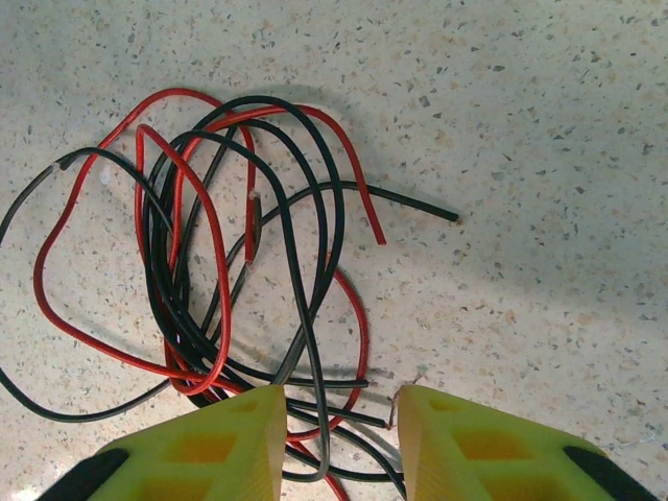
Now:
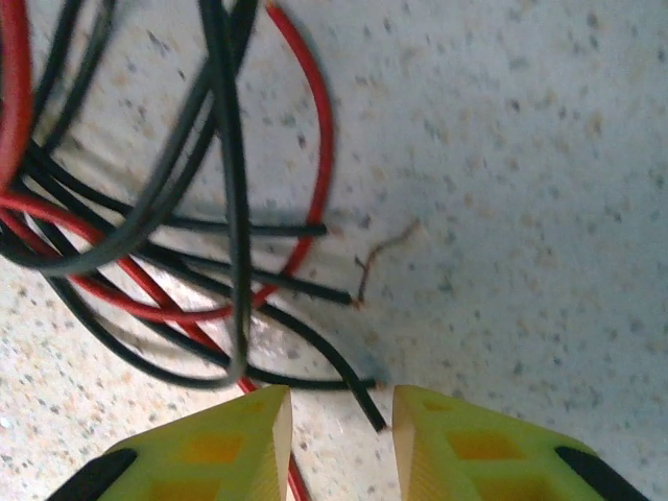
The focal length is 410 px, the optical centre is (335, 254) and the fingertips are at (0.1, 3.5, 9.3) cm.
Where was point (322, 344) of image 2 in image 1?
[372, 450]
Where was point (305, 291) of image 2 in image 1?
[359, 419]
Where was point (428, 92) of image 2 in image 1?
[416, 303]
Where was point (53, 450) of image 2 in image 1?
out of view
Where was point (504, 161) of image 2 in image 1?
[464, 338]
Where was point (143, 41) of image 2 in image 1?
[262, 281]
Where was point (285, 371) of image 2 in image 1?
[352, 468]
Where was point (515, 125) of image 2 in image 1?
[467, 319]
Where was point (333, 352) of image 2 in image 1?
[379, 455]
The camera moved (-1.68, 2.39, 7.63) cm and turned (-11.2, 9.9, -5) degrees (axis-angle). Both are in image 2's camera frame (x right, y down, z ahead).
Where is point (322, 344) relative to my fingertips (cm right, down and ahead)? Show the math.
In image 1: (372, 450)
Lens distortion: small
Without the rotation = (372, 450) rotated by (11.2, -9.9, 5) degrees = (288, 358)
Parallax in x = 288 - 322 = -34 px
Pixels from centre = 288 - 335 = -47 px
Depth = (focal length * move right - pixels from centre * move ahead) / parallax = (410 * (-1.68) - (-47) * 7.63) / (-34) = (-688.8 - (-358.61)) / (-34) = -330.19 / (-34) = 9.7 cm
Right of the camera = (x - centre x) * depth / focal length = (322 - 335) * 9.7 / 410 = -0.3 cm
Down from the camera = (y - centre y) * depth / focal length = (344 - 254) * 9.7 / 410 = 2.1 cm
From the fingertips = (right, down, depth) - fingertips = (-0.3, 2.1, 9.7) - (0.1, 3.5, 9.3) = (-0.4, -1.4, 0.4) cm
Would the fingertips close on that exact spot? maybe
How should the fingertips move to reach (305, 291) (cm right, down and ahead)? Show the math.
In image 1: (359, 419)
Lens distortion: small
Without the rotation = (359, 419) rotated by (11.2, -9.9, 5) degrees = (278, 331)
Parallax in y = 331 - 291 = 40 px
Pixels from centre = 331 - 254 = 77 px
Depth = (focal length * move down - pixels from centre * move ahead) / parallax = (410 * 2.39 - 77 * 7.63) / 40 = (979.9 - 587.51) / 40 = 392.39 / 40 = 9.8 cm
Right of the camera = (x - centre x) * depth / focal length = (305 - 335) * 9.8 / 410 = -0.7 cm
Down from the camera = (y - centre y) * depth / focal length = (291 - 254) * 9.8 / 410 = 0.9 cm
From the fingertips = (right, down, depth) - fingertips = (-0.7, 0.9, 9.8) - (0.1, 3.5, 9.3) = (-0.8, -2.6, 0.5) cm
Would the fingertips close on that exact spot? no
